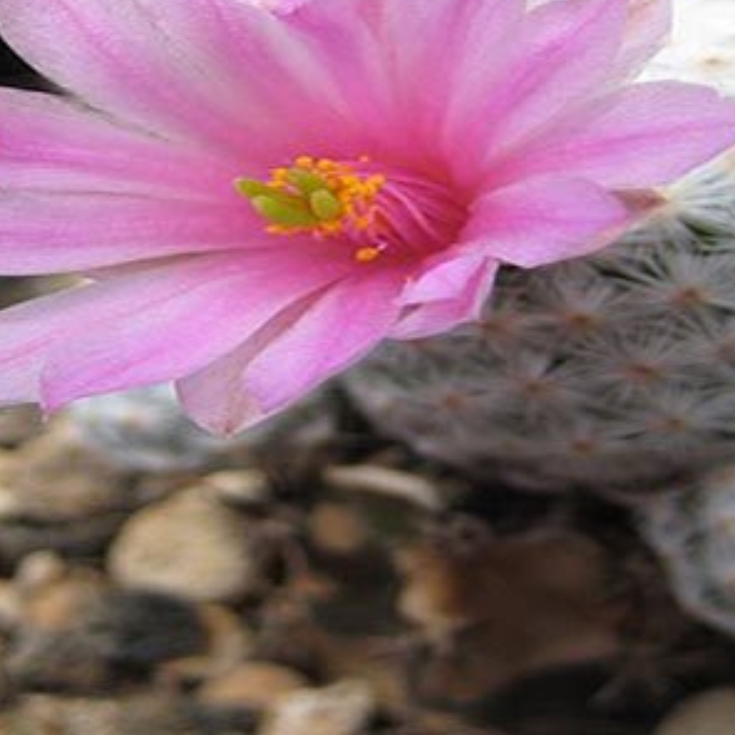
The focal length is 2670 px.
Which of the flower center located at (x=321, y=202) and the pebble located at (x=510, y=612) is at the front, depth-wise?
(1) the flower center (2) the pebble
1
